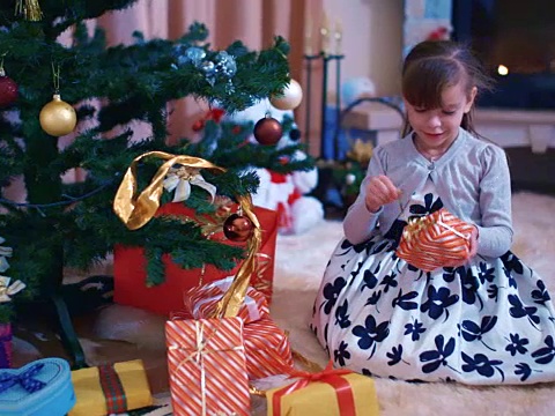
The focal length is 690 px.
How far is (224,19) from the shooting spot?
218 cm

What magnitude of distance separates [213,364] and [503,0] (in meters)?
2.09

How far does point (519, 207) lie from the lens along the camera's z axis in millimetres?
2398

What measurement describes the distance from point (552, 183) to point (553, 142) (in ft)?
1.19

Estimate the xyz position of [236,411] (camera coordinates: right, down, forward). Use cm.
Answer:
(-6, 29, 99)

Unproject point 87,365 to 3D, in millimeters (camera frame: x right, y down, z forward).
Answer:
(-326, 271, 1177)

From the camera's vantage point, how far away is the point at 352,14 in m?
2.78

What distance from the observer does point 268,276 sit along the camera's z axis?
144 centimetres

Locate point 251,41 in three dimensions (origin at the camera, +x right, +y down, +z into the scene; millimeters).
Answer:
(-83, -531, 2202)

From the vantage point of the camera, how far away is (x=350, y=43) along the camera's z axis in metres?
2.80

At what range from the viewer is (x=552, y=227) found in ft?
7.06

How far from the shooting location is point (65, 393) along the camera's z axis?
3.22ft

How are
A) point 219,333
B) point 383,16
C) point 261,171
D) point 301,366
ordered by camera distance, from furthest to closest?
1. point 383,16
2. point 261,171
3. point 301,366
4. point 219,333

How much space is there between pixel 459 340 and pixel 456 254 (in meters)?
0.16

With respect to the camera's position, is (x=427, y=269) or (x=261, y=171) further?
(x=261, y=171)

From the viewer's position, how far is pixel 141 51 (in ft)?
4.56

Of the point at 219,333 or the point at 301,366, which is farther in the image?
the point at 301,366

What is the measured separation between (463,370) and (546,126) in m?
1.60

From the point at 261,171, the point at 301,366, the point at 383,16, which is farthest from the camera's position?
the point at 383,16

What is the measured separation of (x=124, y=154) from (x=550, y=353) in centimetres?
78

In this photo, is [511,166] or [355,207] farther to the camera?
[511,166]

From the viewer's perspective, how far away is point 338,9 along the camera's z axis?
2756 millimetres

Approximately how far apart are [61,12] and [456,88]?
675 mm
